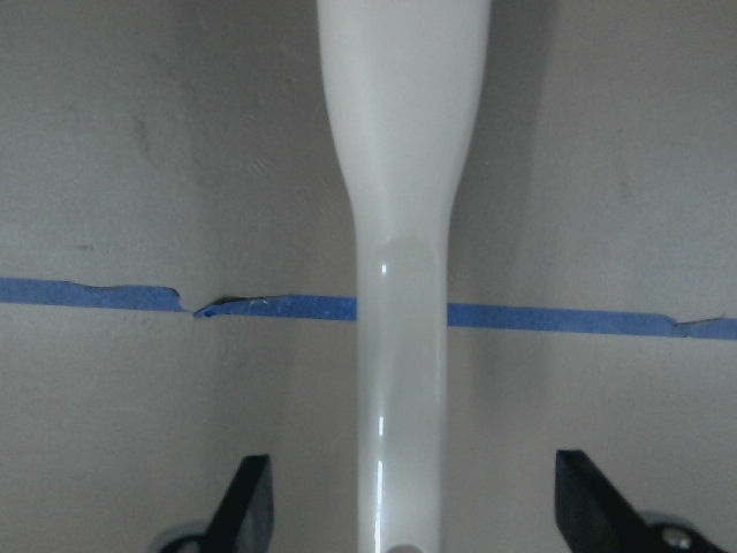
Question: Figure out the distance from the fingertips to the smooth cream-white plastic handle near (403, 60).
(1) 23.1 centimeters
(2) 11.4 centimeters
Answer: (2)

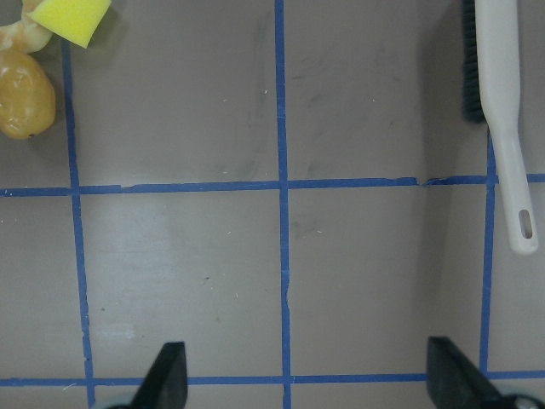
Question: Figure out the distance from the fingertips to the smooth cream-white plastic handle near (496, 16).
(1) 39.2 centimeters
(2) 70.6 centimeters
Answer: (1)

